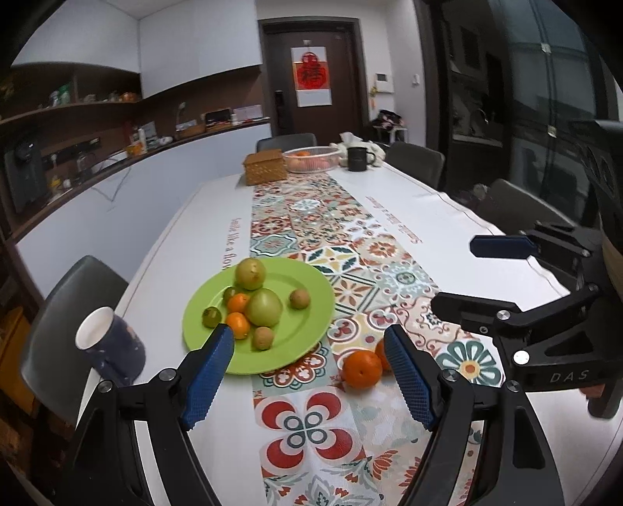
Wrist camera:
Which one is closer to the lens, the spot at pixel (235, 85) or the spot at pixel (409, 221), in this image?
the spot at pixel (409, 221)

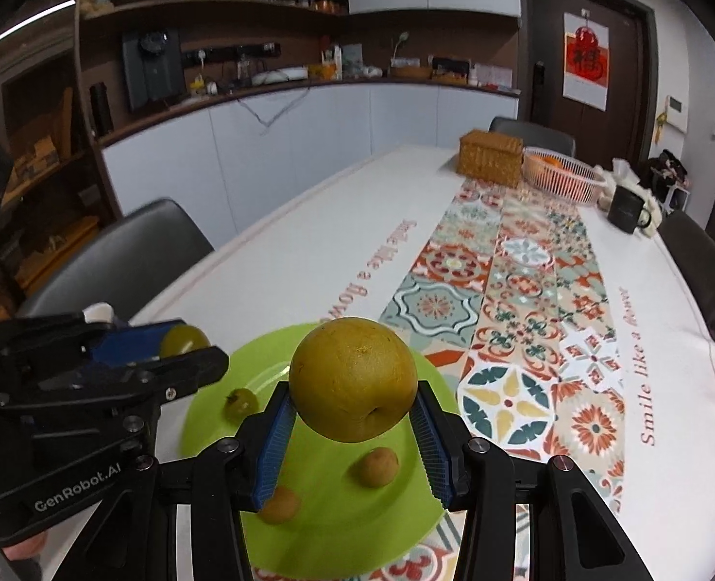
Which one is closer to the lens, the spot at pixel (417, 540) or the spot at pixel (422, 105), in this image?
the spot at pixel (417, 540)

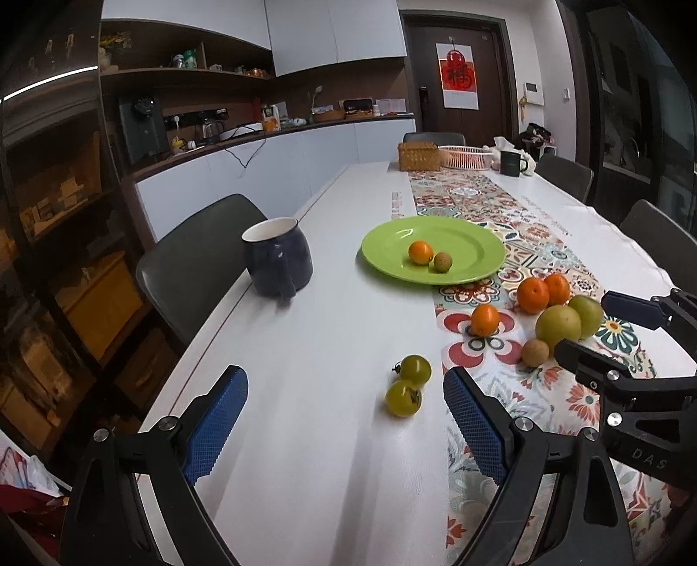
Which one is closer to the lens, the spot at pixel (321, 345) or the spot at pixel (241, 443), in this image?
the spot at pixel (241, 443)

